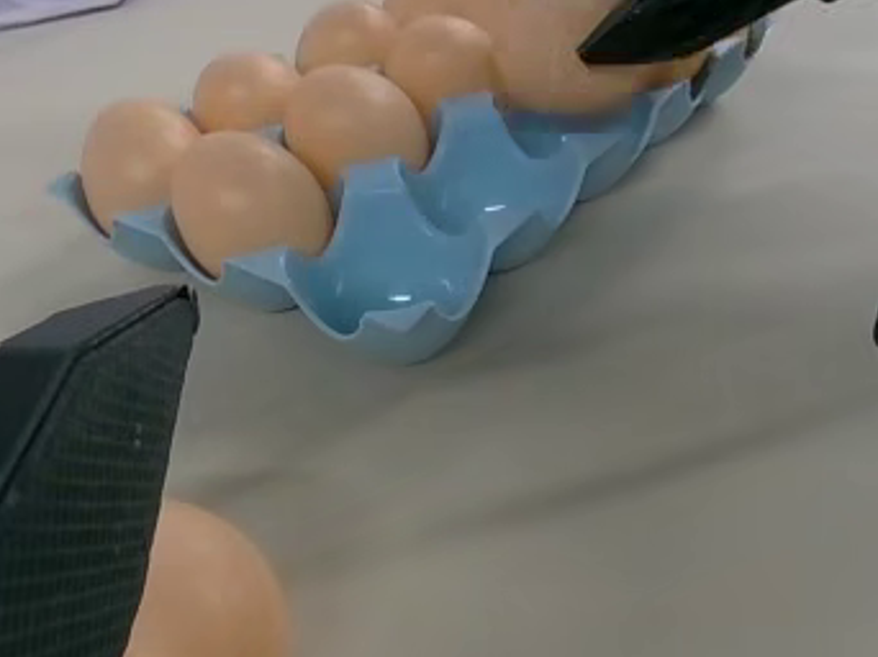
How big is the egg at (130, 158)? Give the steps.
True span ≈ 4.0 cm
Endpoints: (99, 224), (158, 102)
Span in the image = √((158 − 99)² + (224 − 102)²) = 136 px
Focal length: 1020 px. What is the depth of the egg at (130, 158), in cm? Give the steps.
Depth = focal length × true span / span in the image = 1020 × 4.0 / 136 = 30.0 cm
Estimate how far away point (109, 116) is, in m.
0.301
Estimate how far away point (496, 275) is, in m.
0.296
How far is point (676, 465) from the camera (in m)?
0.222
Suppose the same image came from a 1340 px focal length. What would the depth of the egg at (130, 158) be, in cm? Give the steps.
Depth = focal length × true span / span in the image = 1340 × 4.0 / 136 = 39.4 cm
